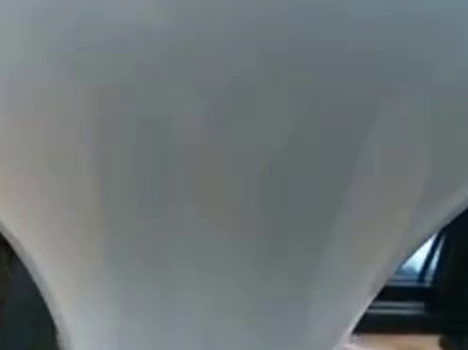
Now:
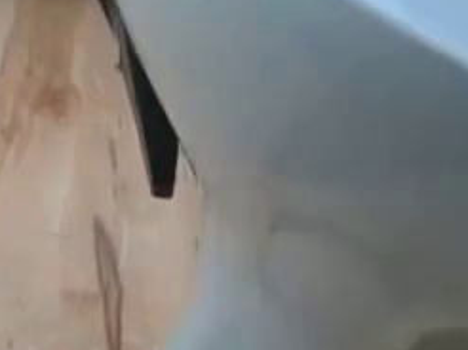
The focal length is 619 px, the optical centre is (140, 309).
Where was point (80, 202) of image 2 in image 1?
out of view
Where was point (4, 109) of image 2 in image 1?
out of view
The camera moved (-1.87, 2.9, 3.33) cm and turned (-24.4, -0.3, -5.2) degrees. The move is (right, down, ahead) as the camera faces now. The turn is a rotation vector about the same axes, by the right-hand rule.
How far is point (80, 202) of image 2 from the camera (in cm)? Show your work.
Same point in image 1: out of view, so can't triangulate
Depth by eye ≈ 28.0 cm
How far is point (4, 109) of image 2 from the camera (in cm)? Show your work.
Same point in image 1: out of view, so can't triangulate
Depth by eye ≈ 31.7 cm
